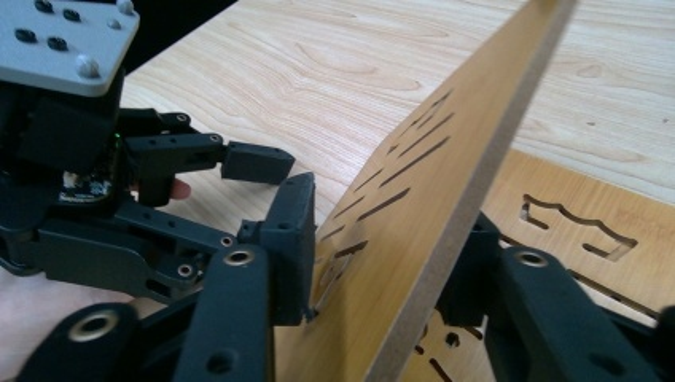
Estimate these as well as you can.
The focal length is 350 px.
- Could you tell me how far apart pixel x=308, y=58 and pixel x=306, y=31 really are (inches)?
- ~1.9 inches
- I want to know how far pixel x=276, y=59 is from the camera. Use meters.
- Maybe 0.317 meters.
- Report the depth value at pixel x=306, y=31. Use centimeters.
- Somewhere near 33.6 centimeters.
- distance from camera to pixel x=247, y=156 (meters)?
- About 0.199 meters.
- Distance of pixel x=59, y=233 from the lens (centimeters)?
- Roughly 11.8 centimeters.
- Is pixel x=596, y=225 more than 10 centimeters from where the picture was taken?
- Yep
